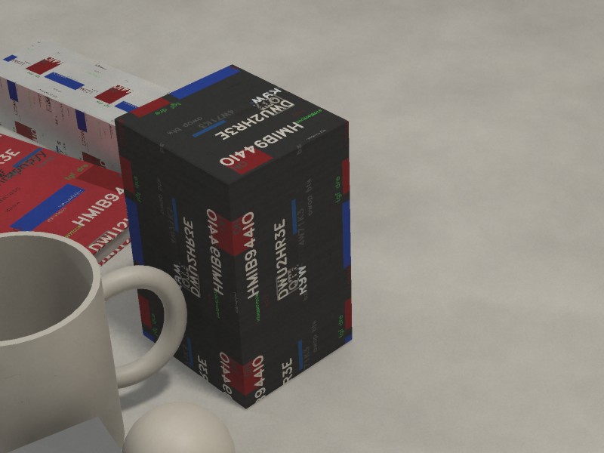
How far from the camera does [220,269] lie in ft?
1.82

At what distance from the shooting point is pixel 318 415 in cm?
58.8

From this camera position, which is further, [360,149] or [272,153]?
[360,149]

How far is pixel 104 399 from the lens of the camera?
0.55 metres

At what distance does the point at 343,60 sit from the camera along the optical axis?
0.86 metres

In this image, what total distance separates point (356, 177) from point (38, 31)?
11.53 inches

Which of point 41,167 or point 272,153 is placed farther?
point 41,167

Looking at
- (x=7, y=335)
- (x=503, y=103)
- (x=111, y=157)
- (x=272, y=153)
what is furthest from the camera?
(x=503, y=103)

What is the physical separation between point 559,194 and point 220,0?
33.1 cm

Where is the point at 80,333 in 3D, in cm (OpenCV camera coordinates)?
(-8.7, 4.2, 51.7)

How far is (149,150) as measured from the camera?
55.7 centimetres

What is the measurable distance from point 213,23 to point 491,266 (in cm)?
33.1

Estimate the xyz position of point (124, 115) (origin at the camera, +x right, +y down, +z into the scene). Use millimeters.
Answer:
(-77, -48, 569)

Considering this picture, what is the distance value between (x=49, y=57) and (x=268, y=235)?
11.87 inches

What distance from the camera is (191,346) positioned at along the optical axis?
605 millimetres

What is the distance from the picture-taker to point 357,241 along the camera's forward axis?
2.282ft

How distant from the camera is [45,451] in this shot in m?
0.51
